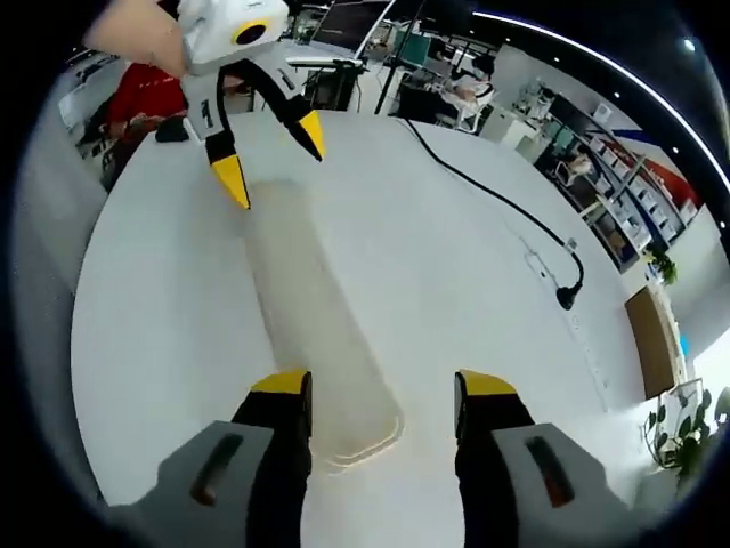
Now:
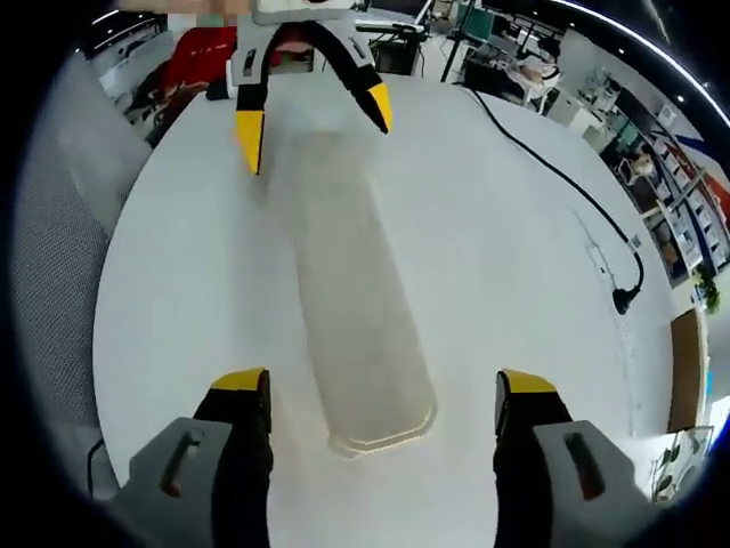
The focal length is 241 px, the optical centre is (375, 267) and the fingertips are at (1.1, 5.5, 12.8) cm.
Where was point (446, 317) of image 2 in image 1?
[398, 337]
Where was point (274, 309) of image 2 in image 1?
[242, 341]
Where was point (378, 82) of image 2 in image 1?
[308, 112]
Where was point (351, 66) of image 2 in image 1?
[282, 99]
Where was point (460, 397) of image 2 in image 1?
[422, 406]
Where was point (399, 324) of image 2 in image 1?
[358, 343]
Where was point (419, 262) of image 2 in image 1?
[366, 290]
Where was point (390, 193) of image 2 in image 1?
[333, 229]
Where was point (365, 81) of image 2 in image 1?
[297, 113]
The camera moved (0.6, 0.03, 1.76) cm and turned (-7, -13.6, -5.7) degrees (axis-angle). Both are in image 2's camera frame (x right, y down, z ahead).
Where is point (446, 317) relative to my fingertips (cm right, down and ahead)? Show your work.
In image 1: (398, 337)
Lens distortion: small
With the camera's turn undone = (398, 337) rotated by (7, 13.6, 5.7) degrees = (451, 313)
Disparity in x = 451 − 446 = 5 px, too small to triangulate
Estimated depth ≈ 15.8 cm
Right of the camera ≈ 4.8 cm
Down from the camera ≈ 3.4 cm
From the fingertips = (right, down, depth) − fingertips = (4.8, 3.4, 15.8) − (1.1, 5.5, 12.8) = (3.7, -2.1, 3.0) cm
Would closing now pinch that exact spot? no
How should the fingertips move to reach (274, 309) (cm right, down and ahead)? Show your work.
In image 1: (242, 341)
Lens distortion: too large to triangulate
Estimated depth ≈ 14.3 cm
Right of the camera ≈ -6.5 cm
Down from the camera ≈ 2.7 cm
From the fingertips = (right, down, depth) − fingertips = (-6.5, 2.7, 14.3) − (1.1, 5.5, 12.8) = (-7.6, -2.8, 1.5) cm
Would closing now pinch that exact spot? no
